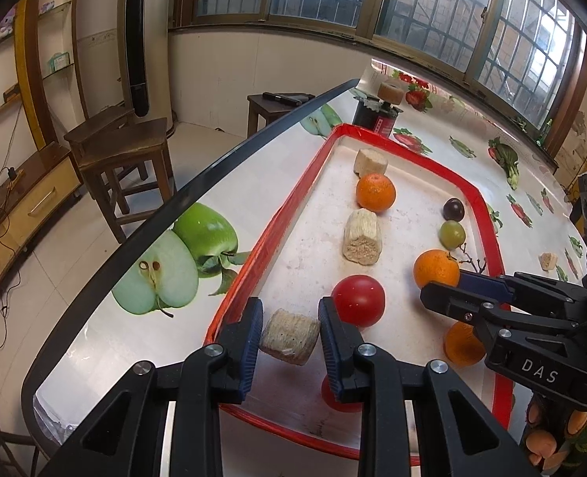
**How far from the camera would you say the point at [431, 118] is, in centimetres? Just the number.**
47.6

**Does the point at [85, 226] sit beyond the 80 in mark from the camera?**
No

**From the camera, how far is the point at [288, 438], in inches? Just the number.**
3.0

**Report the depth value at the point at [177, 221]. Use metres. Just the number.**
0.147

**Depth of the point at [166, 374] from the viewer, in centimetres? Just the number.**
6.7

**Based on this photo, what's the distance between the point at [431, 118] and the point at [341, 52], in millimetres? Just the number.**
902

